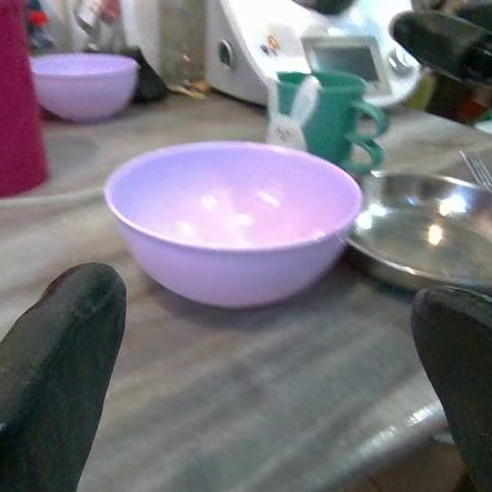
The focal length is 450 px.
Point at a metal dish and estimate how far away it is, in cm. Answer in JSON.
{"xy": [427, 230], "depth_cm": 33.5}
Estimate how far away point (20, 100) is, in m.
0.363
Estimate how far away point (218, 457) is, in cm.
18.4
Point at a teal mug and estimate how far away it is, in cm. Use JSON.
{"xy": [320, 121], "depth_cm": 35.5}
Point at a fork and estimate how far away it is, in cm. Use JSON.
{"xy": [480, 172], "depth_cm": 45.5}
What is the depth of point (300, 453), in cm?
18.7
